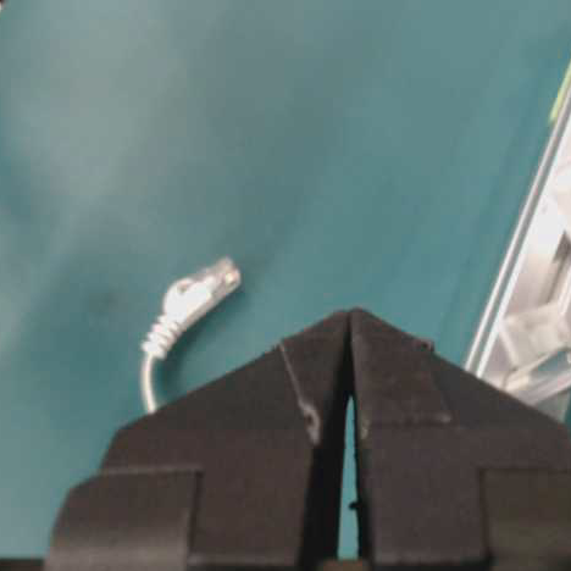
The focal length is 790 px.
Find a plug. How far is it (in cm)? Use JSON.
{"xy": [198, 293], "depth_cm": 25.6}
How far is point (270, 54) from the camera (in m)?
0.300
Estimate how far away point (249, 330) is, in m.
0.267
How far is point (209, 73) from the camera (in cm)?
29.4
